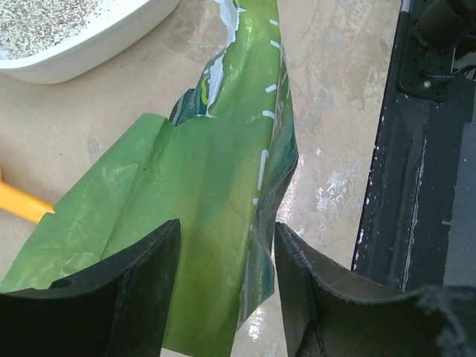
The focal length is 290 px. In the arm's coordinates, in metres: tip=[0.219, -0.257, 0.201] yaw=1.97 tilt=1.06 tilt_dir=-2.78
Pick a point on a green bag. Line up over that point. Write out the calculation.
Green bag: pixel (213, 166)
Where the gripper would land: (226, 228)
Offset right in the picture ≈ -0.007 m
Offset up in the picture ≈ 0.032 m
Picture right, in the arm's axes = (cos(yaw), sin(yaw)) = (cos(1.97), sin(1.97)) = (-0.389, 0.921)
Picture up, in the arm's axes = (-sin(yaw), cos(yaw)) = (-0.921, -0.389)
Move = offset right * picture right + offset up * picture up = -0.007 * (-0.389, 0.921) + 0.032 * (-0.921, -0.389) = (-0.027, -0.019) m
Goal = tip + move = (0.219, -0.257) + (-0.027, -0.019) = (0.192, -0.276) m
Distance to move = sqrt((-0.027)^2 + (-0.019)^2) = 0.033 m
Lined up before moving (within 0.02 m)? 0.033 >= 0.02, so no
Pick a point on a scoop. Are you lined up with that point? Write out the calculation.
Scoop: pixel (17, 202)
Where the gripper would land: (226, 228)
Offset right in the picture ≈ -0.198 m
Offset up in the picture ≈ 0.032 m
Picture right, in the arm's axes = (cos(yaw), sin(yaw)) = (cos(1.97), sin(1.97)) = (-0.389, 0.921)
Picture up, in the arm's axes = (-sin(yaw), cos(yaw)) = (-0.921, -0.389)
Move = offset right * picture right + offset up * picture up = -0.198 * (-0.389, 0.921) + 0.032 * (-0.921, -0.389) = (0.048, -0.195) m
Goal = tip + move = (0.219, -0.257) + (0.048, -0.195) = (0.267, -0.452) m
Distance to move = sqrt(0.048^2 + (-0.195)^2) = 0.201 m
Lined up (within 0.02 m)? 0.201 >= 0.02, so no
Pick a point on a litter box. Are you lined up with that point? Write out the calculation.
Litter box: pixel (65, 61)
Where the gripper would land: (226, 228)
Offset right in the picture ≈ -0.161 m
Offset up in the picture ≈ 0.171 m
Picture right, in the arm's axes = (cos(yaw), sin(yaw)) = (cos(1.97), sin(1.97)) = (-0.389, 0.921)
Picture up, in the arm's axes = (-sin(yaw), cos(yaw)) = (-0.921, -0.389)
Move = offset right * picture right + offset up * picture up = -0.161 * (-0.389, 0.921) + 0.171 * (-0.921, -0.389) = (-0.095, -0.215) m
Goal = tip + move = (0.219, -0.257) + (-0.095, -0.215) = (0.124, -0.472) m
Distance to move = sqrt((-0.095)^2 + (-0.215)^2) = 0.235 m
Lined up (within 0.02 m)? 0.235 >= 0.02, so no
